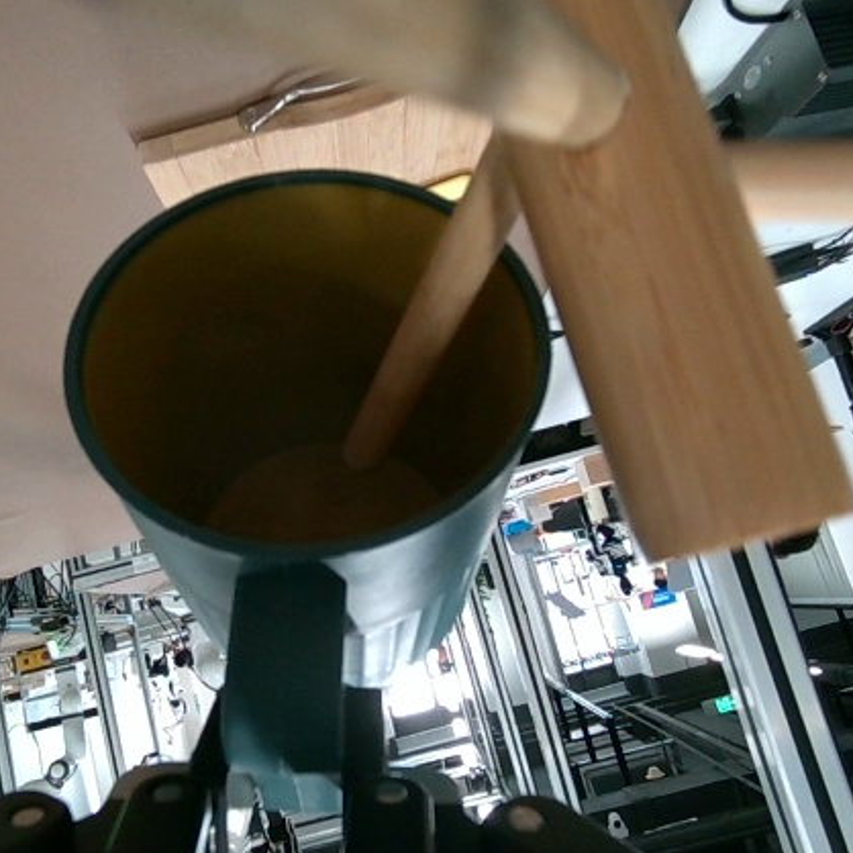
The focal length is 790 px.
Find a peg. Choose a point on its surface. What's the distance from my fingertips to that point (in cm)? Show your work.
Where the fingertips would meet: at (297, 760), depth ~ 16.4 cm
Peg: at (427, 321), depth ~ 15.2 cm
Forward = object depth - fingertip depth = 15.2 - 16.4 = -1.2 cm
Right of the fingertips ~ 2.6 cm
Down from the fingertips ~ -8.9 cm
Total distance = sqrt(forward**2 + right**2 + down**2) = sqrt((-1.2)**2 + 2.6**2 + (-8.9)**2) = 9.3 cm
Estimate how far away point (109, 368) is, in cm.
15.0
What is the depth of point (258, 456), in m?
0.210
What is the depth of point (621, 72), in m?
0.118
